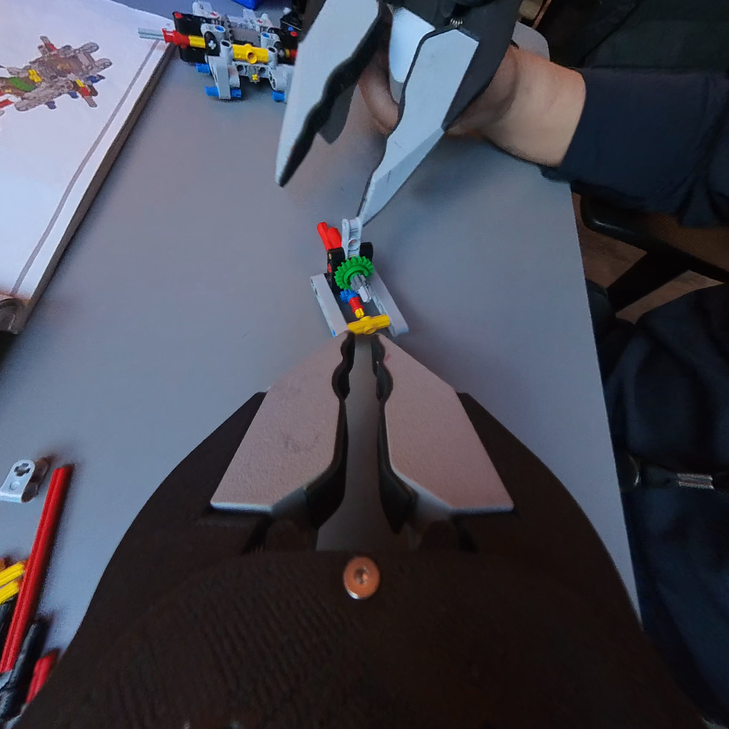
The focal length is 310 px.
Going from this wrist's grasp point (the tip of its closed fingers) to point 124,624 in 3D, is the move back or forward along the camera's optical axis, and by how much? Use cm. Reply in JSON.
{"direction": "back", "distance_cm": 10.4}

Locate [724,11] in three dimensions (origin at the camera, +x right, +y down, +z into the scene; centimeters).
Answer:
(78.0, -76.6, 66.3)

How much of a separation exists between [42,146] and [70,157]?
0.048 feet

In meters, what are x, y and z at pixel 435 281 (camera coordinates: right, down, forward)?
(0.049, -0.058, 0.212)

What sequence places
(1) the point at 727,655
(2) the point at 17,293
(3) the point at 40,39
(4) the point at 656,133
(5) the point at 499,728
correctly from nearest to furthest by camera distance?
(5) the point at 499,728, (2) the point at 17,293, (1) the point at 727,655, (3) the point at 40,39, (4) the point at 656,133

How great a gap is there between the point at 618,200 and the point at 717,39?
0.89m

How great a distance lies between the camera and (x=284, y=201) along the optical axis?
8.09 inches

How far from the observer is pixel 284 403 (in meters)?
0.09

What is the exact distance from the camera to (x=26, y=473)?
119 mm

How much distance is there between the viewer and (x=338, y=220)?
210 mm

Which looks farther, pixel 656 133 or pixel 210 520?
pixel 656 133

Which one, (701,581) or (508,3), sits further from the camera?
(701,581)

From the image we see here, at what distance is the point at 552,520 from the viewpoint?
6.2 cm

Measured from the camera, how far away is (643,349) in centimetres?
26.0

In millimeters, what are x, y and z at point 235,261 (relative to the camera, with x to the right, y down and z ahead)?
(-76, -61, 181)

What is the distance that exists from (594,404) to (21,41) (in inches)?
17.42

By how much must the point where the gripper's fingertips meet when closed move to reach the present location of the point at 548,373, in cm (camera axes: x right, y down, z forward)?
(12.4, 2.1, 5.4)

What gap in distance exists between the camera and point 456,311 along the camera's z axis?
207 millimetres

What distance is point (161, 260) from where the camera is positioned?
170 mm

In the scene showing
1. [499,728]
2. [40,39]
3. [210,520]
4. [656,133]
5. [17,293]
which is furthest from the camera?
[656,133]

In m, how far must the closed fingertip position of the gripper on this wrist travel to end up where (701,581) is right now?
0.25

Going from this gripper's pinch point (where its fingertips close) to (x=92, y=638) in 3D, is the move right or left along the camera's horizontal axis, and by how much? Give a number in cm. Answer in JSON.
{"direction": "left", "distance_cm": 4.1}

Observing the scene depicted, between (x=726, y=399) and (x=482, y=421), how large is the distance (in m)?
0.23

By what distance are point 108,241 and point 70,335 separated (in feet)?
0.19

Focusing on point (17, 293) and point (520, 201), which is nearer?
point (17, 293)

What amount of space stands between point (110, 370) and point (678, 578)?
0.34 metres

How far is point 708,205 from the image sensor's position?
0.27m
